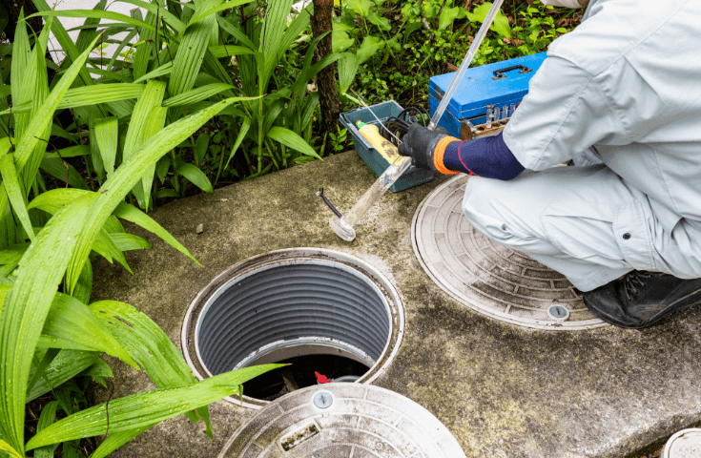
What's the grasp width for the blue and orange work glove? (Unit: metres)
0.11 meters

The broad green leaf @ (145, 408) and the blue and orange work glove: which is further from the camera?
The blue and orange work glove

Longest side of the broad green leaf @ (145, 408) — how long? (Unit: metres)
0.44 meters

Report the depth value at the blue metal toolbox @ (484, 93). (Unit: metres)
1.94 meters

